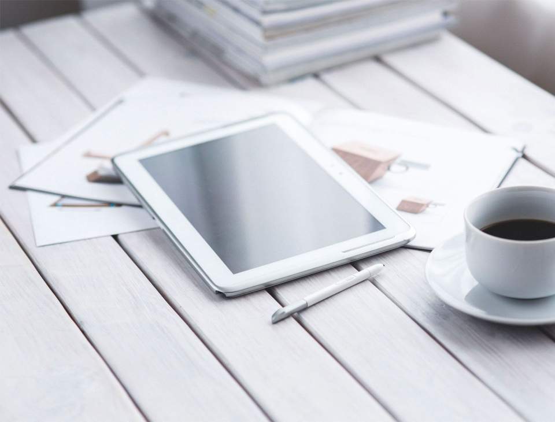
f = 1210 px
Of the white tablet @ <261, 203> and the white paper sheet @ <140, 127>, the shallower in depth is the white tablet.
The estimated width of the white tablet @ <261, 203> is 17 cm.
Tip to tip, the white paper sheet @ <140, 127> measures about 32 cm.
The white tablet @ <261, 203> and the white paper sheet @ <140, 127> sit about 25 cm from each other.
